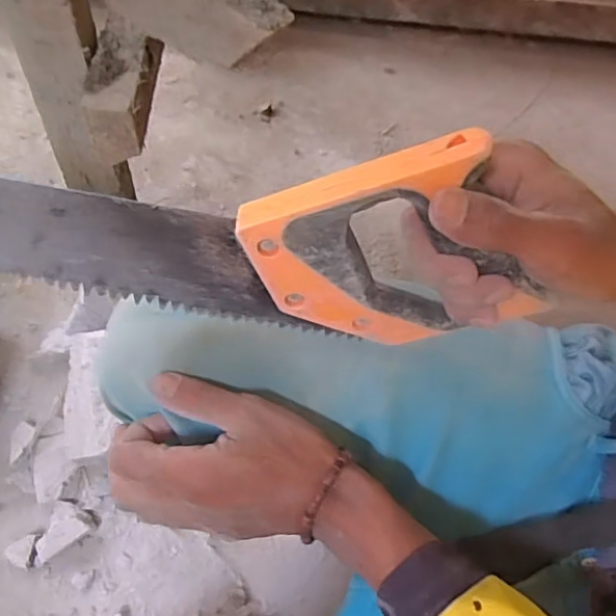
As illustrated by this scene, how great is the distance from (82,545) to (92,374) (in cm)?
19.2

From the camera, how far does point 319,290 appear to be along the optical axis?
1.060 feet

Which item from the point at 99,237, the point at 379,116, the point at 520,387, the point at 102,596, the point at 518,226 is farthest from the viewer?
the point at 379,116

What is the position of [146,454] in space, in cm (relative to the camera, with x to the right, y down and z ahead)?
(-8.8, 8.0, 31.6)

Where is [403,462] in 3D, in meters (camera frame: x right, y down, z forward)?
(0.059, 0.096, 0.363)

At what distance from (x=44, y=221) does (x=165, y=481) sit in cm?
14.7

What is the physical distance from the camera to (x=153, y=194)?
847 millimetres

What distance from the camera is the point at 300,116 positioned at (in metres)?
0.912

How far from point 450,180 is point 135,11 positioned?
31.9cm

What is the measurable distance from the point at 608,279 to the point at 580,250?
0.100ft

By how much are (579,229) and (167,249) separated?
0.649 ft

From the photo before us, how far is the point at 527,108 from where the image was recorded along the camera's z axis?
0.892m

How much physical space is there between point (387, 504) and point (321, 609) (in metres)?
0.378

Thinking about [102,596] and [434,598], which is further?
[102,596]

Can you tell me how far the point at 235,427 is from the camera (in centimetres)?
31.8

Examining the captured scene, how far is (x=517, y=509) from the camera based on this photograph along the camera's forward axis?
0.375 metres

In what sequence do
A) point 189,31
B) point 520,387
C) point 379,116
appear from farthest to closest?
1. point 379,116
2. point 189,31
3. point 520,387

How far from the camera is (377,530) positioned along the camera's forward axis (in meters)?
0.298

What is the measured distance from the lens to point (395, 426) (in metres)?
0.363

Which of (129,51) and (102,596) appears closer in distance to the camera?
(129,51)

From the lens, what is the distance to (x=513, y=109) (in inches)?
34.97

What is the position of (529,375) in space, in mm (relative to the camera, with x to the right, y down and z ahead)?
(140, 43, 379)

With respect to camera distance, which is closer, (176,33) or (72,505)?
(176,33)
